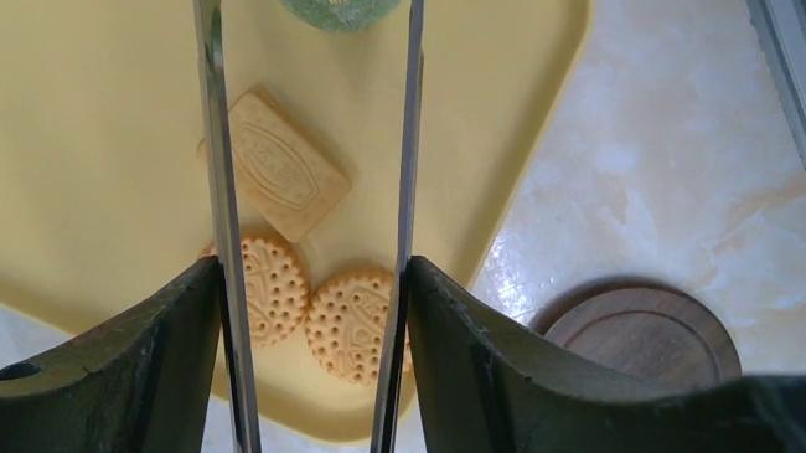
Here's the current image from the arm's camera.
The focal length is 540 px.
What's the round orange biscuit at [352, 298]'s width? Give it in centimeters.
3.1
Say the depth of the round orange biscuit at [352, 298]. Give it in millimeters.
215
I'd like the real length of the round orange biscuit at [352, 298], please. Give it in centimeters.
4.5
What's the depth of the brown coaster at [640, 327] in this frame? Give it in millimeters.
217
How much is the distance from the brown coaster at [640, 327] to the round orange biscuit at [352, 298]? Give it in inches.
4.7
